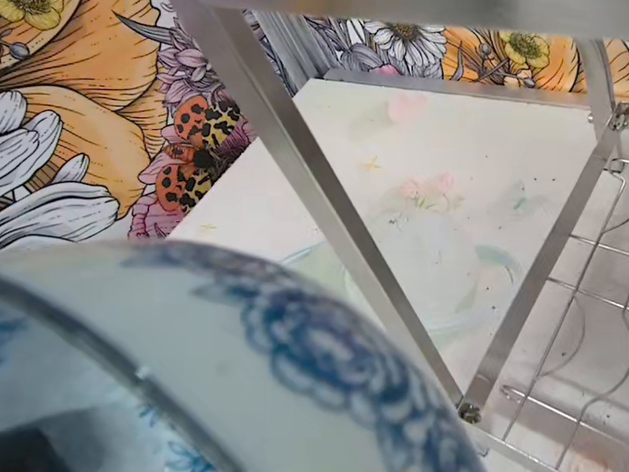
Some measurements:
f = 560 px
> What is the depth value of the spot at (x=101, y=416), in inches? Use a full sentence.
Relative to the camera, the spot at (x=101, y=416) sits at a depth of 5.2 inches.
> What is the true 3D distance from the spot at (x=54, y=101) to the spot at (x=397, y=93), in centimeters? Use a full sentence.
Between the spot at (x=54, y=101) and the spot at (x=397, y=93), the distance is 35.8 centimeters.
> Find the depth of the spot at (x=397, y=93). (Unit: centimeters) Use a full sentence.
The z-distance from the camera to the spot at (x=397, y=93) is 70.8 centimeters.
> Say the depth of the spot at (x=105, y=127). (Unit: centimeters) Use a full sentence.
Measured from the camera, the spot at (x=105, y=127) is 71.9 centimeters away.
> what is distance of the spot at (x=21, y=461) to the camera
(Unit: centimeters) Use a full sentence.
The distance from the camera to the spot at (x=21, y=461) is 12.8 centimeters.
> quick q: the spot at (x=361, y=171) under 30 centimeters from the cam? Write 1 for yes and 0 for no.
0
